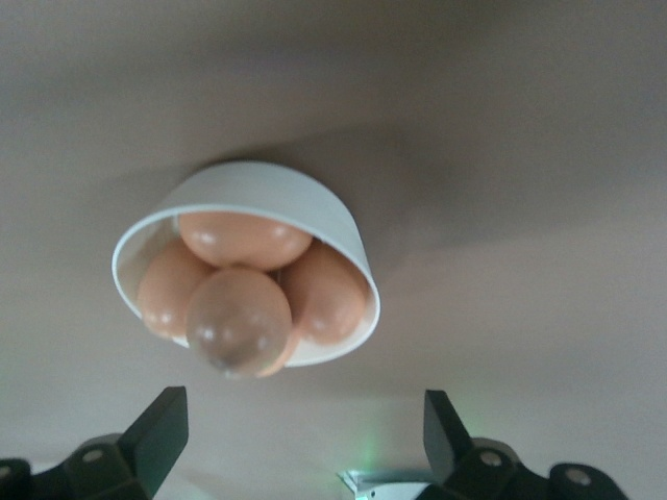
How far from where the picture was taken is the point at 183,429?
152mm

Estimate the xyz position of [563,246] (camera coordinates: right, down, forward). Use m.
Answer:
(0.117, -0.003, 0.207)

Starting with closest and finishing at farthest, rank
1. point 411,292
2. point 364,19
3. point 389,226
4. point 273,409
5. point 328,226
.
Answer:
point 364,19, point 328,226, point 389,226, point 411,292, point 273,409

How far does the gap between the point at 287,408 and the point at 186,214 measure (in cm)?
28.5

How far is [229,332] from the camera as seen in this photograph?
0.149 metres

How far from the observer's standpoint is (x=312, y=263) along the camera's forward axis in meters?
0.179

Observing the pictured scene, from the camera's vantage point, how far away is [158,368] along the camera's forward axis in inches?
13.28

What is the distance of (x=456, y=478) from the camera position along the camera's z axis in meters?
0.096

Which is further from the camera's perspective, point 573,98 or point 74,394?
point 74,394

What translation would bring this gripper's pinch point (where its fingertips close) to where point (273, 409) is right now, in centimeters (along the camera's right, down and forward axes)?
(-5.0, 9.4, 22.7)

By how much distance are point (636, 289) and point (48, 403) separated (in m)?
0.522

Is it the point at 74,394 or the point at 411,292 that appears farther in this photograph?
the point at 74,394

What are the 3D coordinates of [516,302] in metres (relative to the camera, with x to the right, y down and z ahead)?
(0.109, 0.031, 0.244)

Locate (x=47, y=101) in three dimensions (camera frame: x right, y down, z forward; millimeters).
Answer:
(-118, -62, 164)

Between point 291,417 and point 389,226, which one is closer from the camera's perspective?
point 389,226

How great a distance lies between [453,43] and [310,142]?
2.60 inches

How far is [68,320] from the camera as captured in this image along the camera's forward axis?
29.0 cm

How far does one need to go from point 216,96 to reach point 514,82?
113 mm

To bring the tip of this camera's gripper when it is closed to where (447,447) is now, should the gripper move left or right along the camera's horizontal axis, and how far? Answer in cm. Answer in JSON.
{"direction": "right", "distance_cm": 4.3}

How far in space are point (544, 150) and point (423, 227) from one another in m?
0.064

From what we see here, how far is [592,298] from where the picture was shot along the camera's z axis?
237 mm

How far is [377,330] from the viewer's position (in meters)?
0.276

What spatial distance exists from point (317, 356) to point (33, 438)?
1.655ft

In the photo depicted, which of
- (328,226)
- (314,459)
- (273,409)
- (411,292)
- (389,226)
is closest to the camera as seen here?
(328,226)

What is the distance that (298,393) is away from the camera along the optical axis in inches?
14.14

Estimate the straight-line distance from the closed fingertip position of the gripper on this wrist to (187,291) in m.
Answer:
0.071

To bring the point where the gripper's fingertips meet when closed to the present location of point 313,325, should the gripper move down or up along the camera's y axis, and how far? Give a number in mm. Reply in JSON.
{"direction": "up", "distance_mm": 27}
